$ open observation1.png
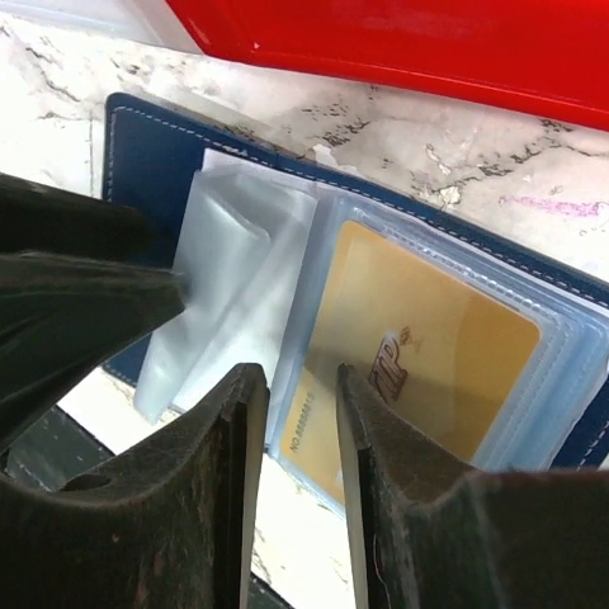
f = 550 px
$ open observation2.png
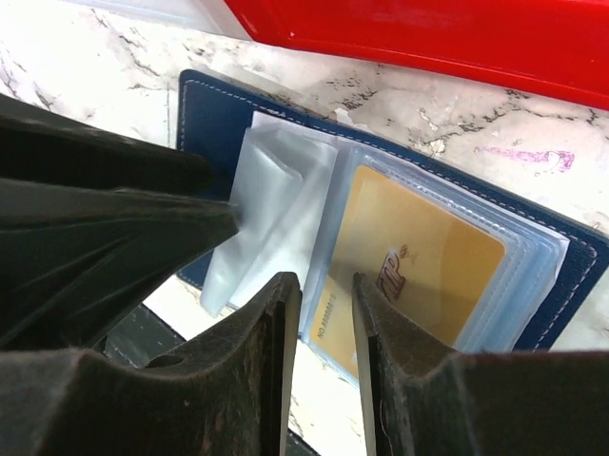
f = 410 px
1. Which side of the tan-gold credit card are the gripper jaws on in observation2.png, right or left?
left
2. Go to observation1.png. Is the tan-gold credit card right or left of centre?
right
